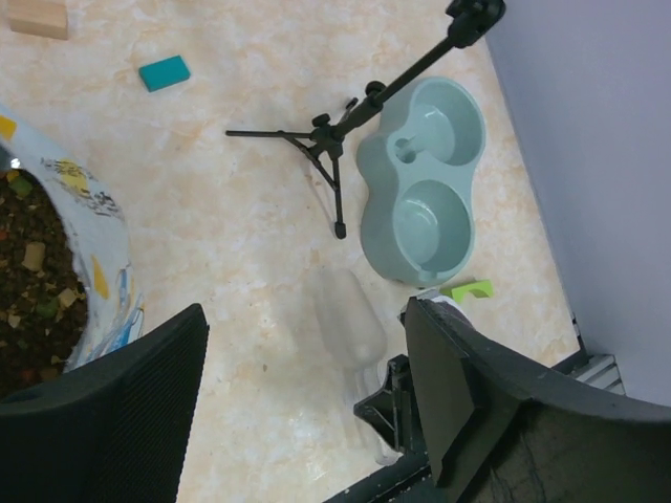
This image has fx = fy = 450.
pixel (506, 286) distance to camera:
28 in
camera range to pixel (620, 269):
30 in
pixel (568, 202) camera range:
31 in
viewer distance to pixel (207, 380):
19 in
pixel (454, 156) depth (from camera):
27 in
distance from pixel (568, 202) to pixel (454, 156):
10 in
